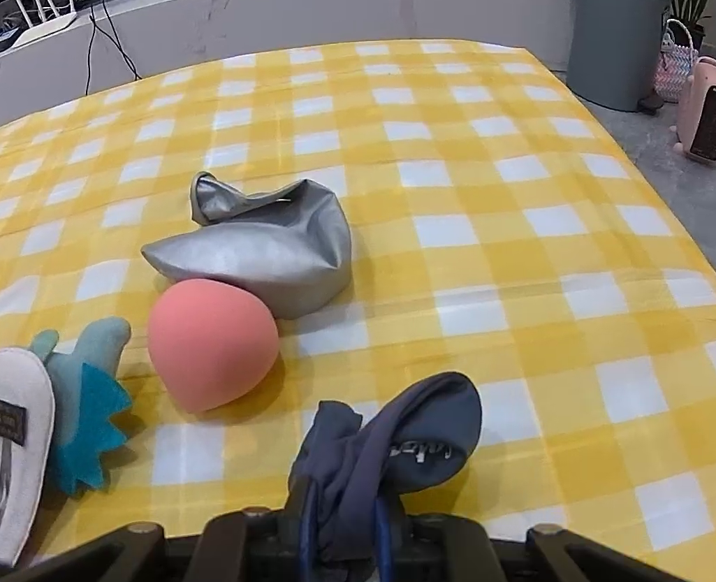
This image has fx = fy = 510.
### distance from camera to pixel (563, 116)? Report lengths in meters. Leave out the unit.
0.331

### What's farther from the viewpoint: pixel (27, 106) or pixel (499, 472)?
pixel (27, 106)

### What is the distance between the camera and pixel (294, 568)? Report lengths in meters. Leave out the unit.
0.079

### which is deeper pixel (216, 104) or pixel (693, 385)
pixel (216, 104)

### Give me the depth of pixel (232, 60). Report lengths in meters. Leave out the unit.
0.436

